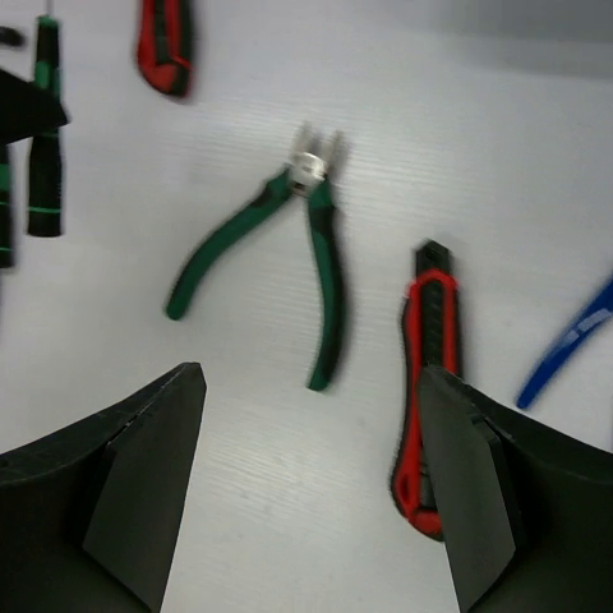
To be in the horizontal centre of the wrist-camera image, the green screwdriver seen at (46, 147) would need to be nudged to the right.
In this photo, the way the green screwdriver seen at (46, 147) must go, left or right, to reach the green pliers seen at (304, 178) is right.
